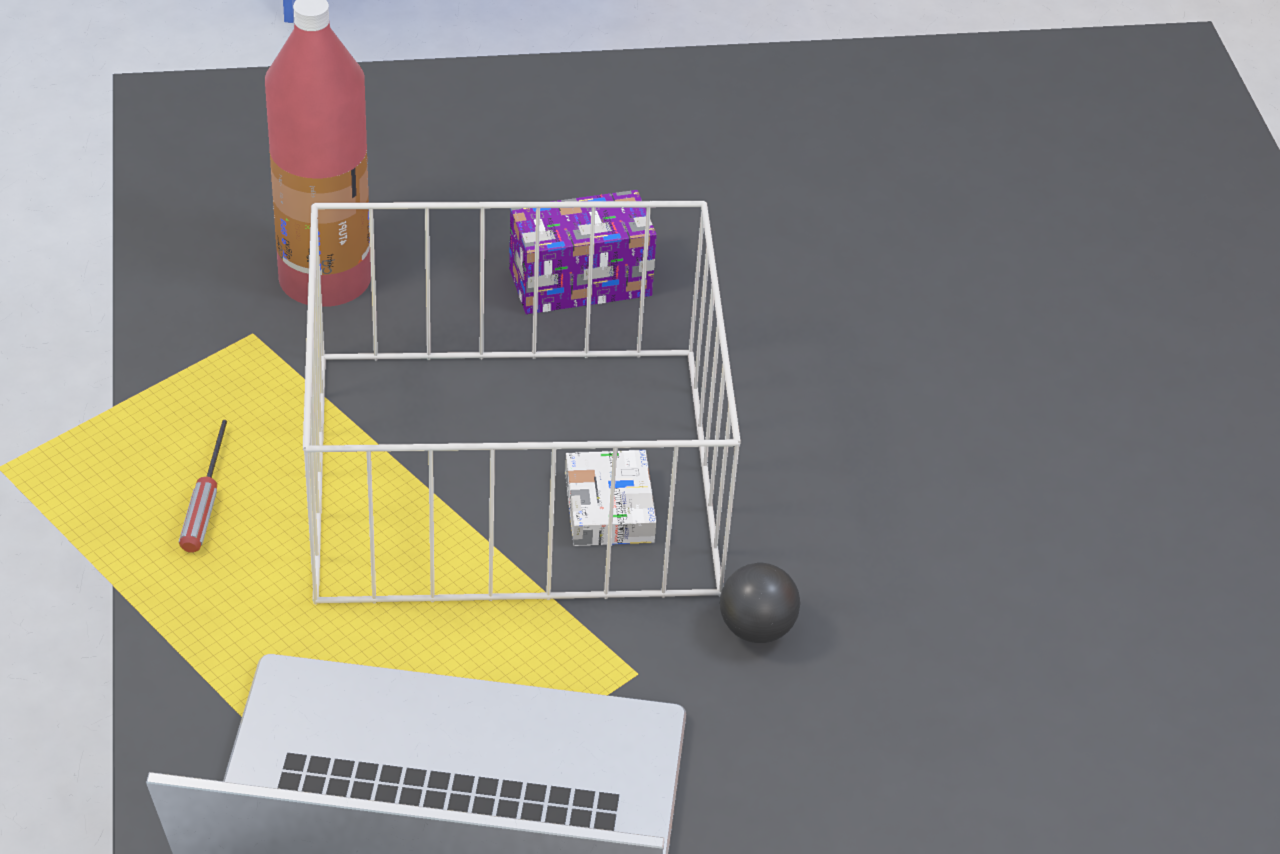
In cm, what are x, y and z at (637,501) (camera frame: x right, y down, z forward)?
(-0.2, 6.4, 211.3)

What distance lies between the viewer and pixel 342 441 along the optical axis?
2184 millimetres

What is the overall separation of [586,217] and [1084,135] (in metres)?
0.585

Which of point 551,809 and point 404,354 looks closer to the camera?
point 551,809

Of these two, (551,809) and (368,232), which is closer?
(551,809)

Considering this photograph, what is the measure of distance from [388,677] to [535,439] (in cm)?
31.0

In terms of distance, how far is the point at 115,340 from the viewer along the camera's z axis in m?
2.263

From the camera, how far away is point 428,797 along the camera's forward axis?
1.897 metres

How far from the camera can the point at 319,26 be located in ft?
6.962

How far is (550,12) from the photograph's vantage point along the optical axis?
12.398 ft

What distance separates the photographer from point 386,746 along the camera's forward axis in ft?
6.336

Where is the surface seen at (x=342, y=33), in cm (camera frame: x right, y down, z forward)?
(-45.1, -59.6, 371.3)

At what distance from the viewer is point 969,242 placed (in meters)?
2.426

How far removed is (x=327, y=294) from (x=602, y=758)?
1.947ft

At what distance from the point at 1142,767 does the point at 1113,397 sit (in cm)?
43.1

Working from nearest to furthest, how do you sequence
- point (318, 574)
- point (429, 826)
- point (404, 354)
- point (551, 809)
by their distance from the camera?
point (429, 826) < point (551, 809) < point (318, 574) < point (404, 354)

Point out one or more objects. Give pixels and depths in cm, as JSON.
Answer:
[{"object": "ball", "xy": [760, 602], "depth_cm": 199.7}, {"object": "screwdriver", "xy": [201, 504], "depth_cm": 209.4}]

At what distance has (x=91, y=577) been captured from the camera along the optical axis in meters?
2.917
